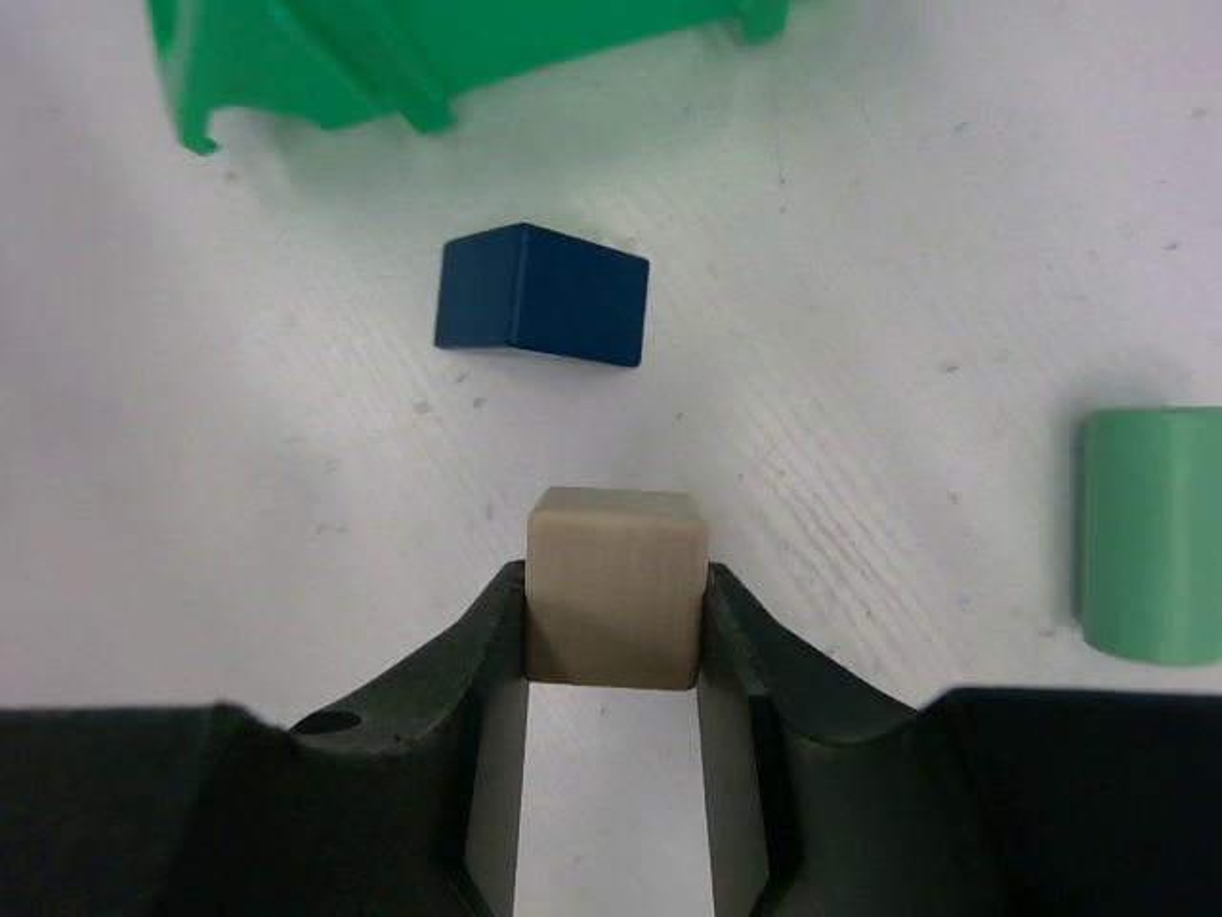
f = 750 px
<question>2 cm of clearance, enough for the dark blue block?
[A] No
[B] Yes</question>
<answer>[A]</answer>
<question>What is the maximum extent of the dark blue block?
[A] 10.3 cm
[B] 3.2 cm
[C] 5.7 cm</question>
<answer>[C]</answer>
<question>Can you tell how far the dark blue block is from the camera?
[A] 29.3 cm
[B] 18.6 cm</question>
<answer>[B]</answer>
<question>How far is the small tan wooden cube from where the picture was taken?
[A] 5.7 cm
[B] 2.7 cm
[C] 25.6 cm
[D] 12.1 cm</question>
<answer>[D]</answer>
